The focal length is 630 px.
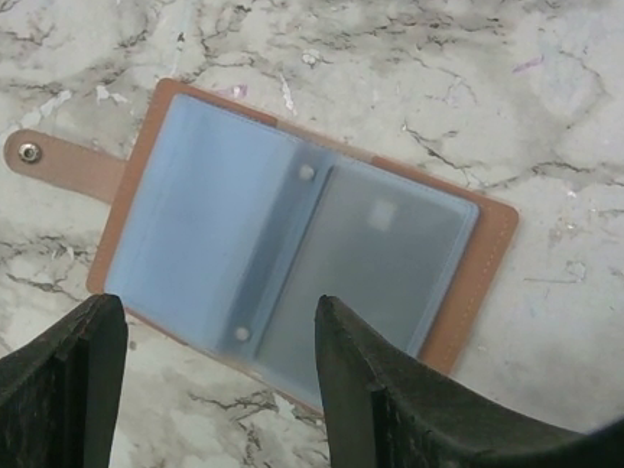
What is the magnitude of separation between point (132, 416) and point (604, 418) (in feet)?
0.627

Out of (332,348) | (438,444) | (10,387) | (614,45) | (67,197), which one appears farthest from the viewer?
(67,197)

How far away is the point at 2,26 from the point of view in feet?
0.984

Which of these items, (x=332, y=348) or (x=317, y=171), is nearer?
(x=332, y=348)

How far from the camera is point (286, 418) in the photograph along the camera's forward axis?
26.1cm

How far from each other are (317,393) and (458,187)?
0.096m

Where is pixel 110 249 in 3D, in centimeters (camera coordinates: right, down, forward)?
(-9.2, 0.7, 27.8)

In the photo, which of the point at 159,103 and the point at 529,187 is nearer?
the point at 529,187

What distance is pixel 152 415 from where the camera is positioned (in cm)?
27.7

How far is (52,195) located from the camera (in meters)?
0.291

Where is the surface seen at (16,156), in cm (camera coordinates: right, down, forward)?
(-13.5, -3.5, 27.3)

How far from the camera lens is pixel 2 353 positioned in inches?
11.72

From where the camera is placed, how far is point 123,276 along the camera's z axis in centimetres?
27.0

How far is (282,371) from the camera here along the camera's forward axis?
0.250 meters

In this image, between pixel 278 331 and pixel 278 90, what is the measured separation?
0.100m

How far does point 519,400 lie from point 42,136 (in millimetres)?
228

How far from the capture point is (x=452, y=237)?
23.3cm

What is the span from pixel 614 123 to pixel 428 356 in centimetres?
10.6

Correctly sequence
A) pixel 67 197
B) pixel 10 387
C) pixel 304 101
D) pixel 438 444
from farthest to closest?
pixel 67 197 > pixel 304 101 > pixel 10 387 > pixel 438 444

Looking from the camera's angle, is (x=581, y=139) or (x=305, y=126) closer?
(x=581, y=139)

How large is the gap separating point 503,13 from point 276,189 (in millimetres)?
107

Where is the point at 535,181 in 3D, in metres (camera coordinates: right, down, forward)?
(0.080, -0.019, 0.239)

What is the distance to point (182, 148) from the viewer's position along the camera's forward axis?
260mm
